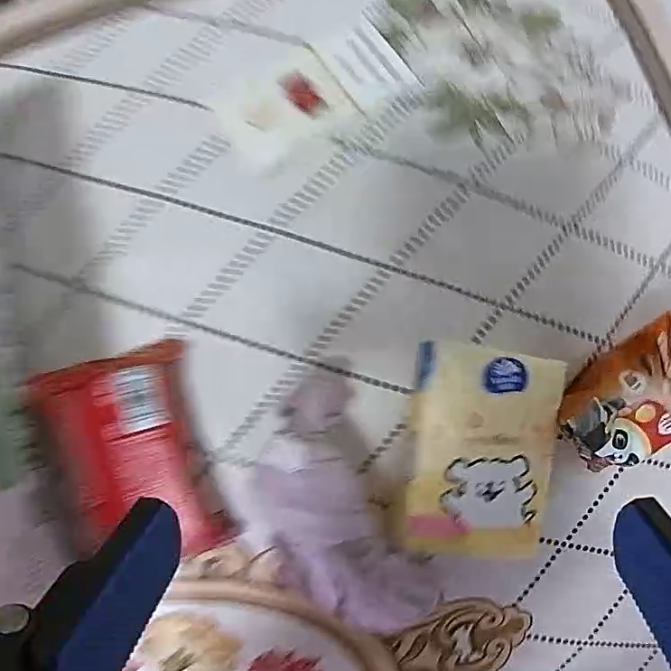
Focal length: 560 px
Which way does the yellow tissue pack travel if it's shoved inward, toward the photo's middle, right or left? Left.
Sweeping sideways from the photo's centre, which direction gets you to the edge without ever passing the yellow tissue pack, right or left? Left.
